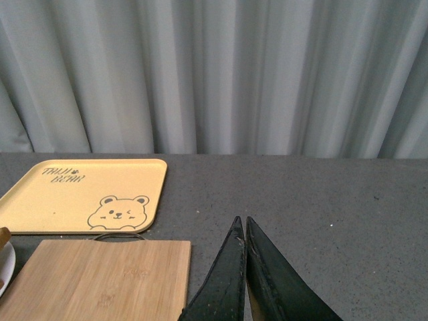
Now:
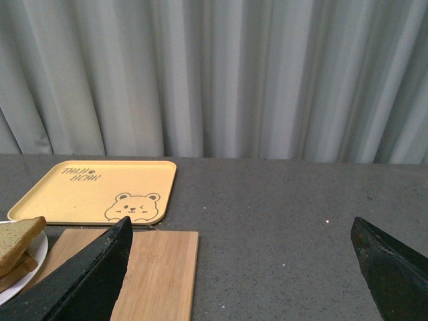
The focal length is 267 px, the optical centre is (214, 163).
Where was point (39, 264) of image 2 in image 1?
[5, 283]
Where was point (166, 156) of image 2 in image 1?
[156, 153]
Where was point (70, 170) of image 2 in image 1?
[51, 171]
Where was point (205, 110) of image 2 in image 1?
[198, 103]
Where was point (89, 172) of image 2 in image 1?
[72, 172]
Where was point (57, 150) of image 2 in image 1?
[38, 148]
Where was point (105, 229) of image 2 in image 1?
[88, 238]
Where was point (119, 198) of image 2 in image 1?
[104, 202]
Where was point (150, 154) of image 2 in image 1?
[139, 151]
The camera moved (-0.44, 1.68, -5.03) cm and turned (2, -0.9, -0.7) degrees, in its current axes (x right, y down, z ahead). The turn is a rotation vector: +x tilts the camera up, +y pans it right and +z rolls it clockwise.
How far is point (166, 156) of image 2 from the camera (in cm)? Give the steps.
In image 1: (156, 153)
Lens distortion: small
Corrected for the turn = (156, 153) rotated by (-2, 0.9, 0.7) degrees = (160, 162)
Disparity in x = 160 - 166 = -6 px, too small to triangulate
Depth ≈ 76.1 cm
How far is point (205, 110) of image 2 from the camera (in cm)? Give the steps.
In image 1: (198, 103)
Lens distortion: small
Corrected for the turn = (198, 103) rotated by (-2, 0.9, 0.7) degrees = (203, 113)
Disparity in y = 113 - 110 = 3 px, too small to triangulate
Depth ≈ 71.0 cm
